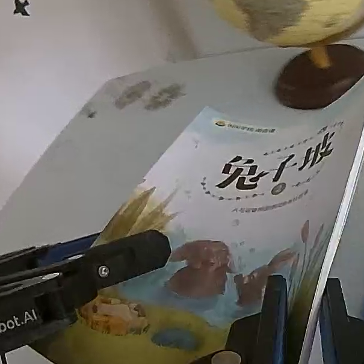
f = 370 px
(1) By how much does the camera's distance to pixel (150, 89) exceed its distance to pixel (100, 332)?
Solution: ~51.3 centimeters
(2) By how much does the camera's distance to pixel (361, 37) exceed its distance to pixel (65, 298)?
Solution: ~34.6 centimeters
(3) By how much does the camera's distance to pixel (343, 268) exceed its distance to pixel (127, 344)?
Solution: ~8.9 centimeters
